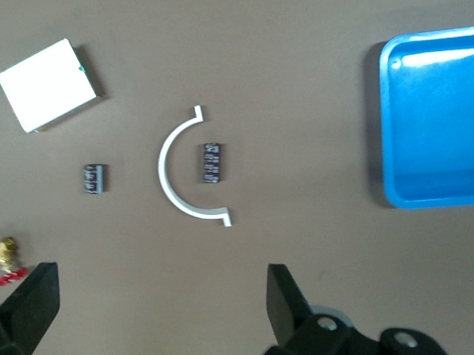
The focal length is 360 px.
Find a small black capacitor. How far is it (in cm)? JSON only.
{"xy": [97, 177], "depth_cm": 57.4}
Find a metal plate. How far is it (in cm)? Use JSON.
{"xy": [48, 85], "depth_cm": 55.2}
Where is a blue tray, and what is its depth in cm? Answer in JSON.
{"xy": [384, 128], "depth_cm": 53.1}
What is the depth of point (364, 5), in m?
0.543
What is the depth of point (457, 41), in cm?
52.0
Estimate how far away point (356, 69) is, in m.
0.554
